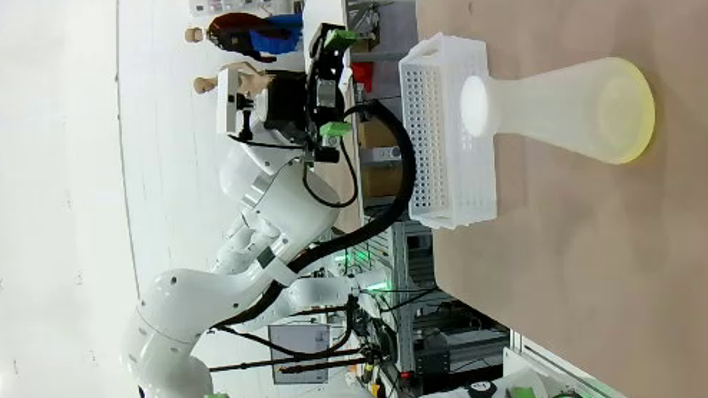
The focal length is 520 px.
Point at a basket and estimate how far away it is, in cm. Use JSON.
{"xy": [455, 179], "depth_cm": 72.3}
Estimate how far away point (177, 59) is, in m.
4.332
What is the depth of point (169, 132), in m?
4.418
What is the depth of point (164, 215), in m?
4.519
